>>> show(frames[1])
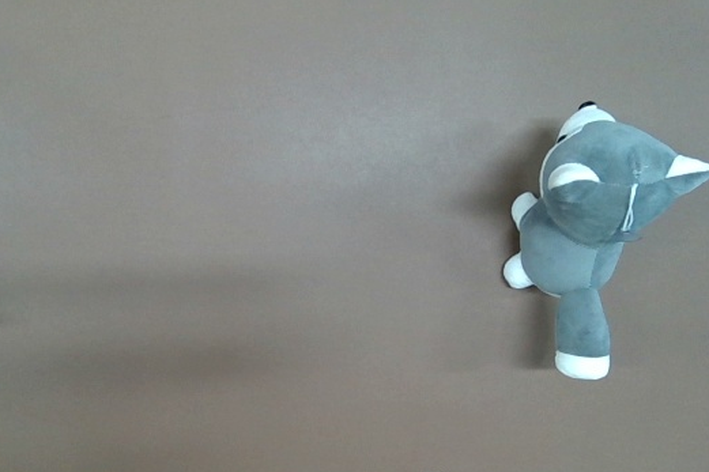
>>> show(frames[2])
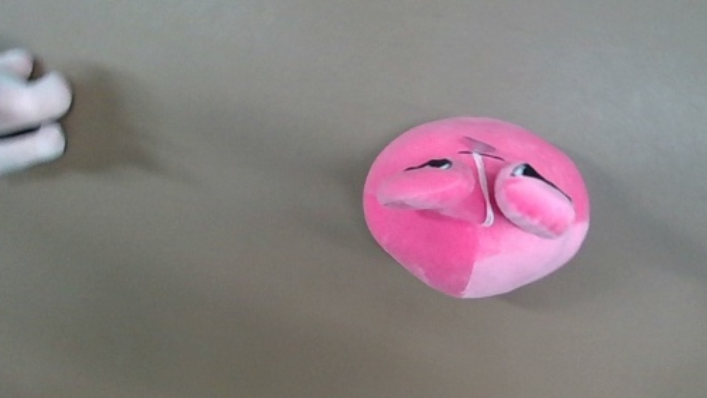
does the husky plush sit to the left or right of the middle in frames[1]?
Right

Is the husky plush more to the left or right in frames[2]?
Left

